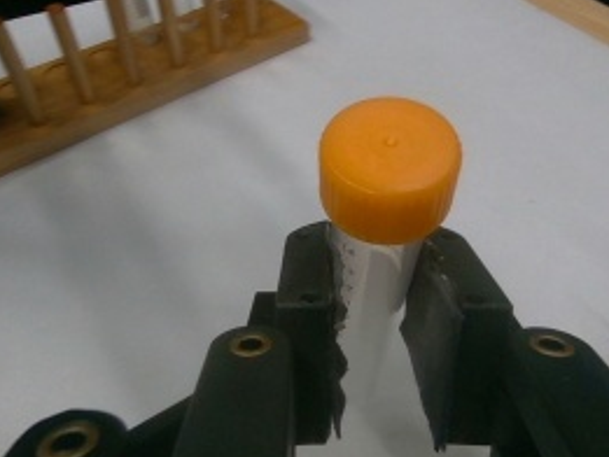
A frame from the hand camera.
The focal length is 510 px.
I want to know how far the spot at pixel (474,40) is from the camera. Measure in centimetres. 38.7 cm
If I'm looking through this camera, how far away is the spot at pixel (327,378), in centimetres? 7.7 cm
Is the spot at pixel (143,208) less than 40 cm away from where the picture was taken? Yes
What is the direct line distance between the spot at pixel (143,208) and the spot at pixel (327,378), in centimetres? 21.9 cm
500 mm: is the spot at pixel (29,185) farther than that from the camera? No
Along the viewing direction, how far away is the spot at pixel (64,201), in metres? 0.277 m
